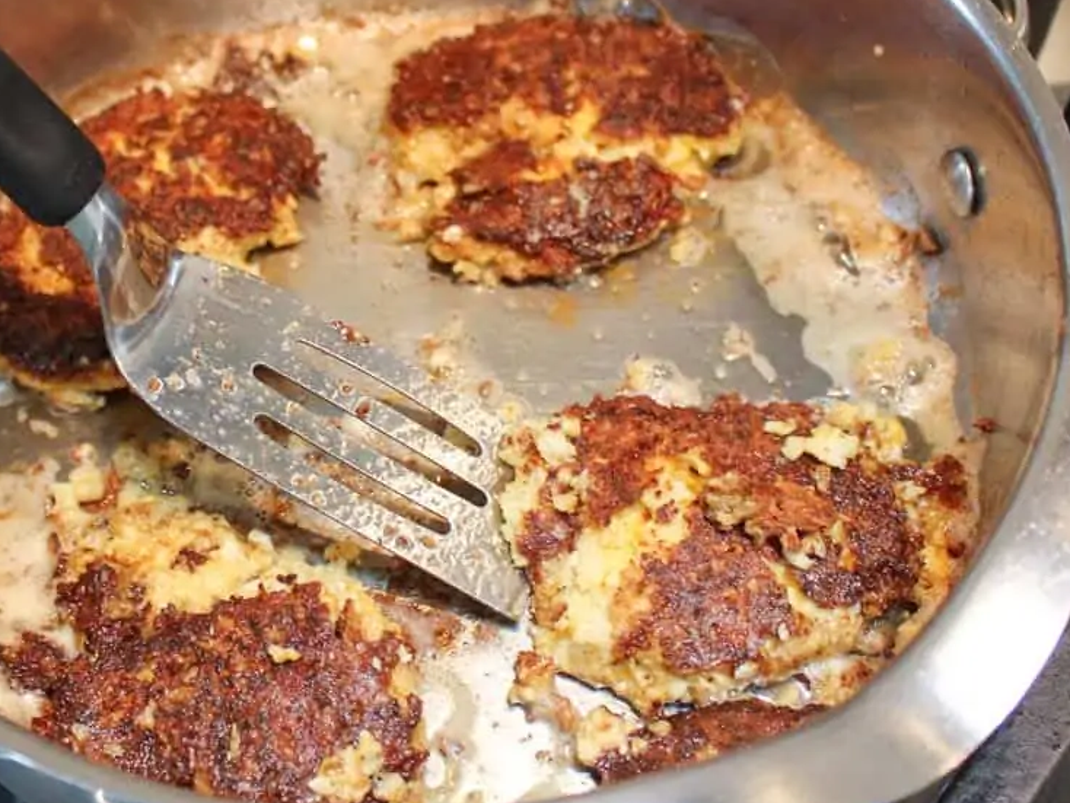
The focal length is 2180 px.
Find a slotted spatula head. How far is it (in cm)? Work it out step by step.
Location: (306, 405)
Endpoints: (70, 226), (525, 585)
Size in pixels = √((525 − 70)² + (585 − 226)²) = 580 px
Real size ≈ 11.7 cm
Distance from the camera = focal length × real size / size in pixels = 2180 × 11.7 / 580 = 44.0 cm
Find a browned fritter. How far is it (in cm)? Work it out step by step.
Location: (725, 541)
Endpoints: (515, 550), (970, 528)
Size in pixels = √((970 − 515)² + (550 − 528)²) = 456 px
Real size ≈ 9.0 cm
Distance from the camera = focal length × real size / size in pixels = 2180 × 9.0 / 456 = 43.0 cm
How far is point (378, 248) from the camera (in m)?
0.490
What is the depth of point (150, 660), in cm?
42.0
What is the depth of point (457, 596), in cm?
44.0
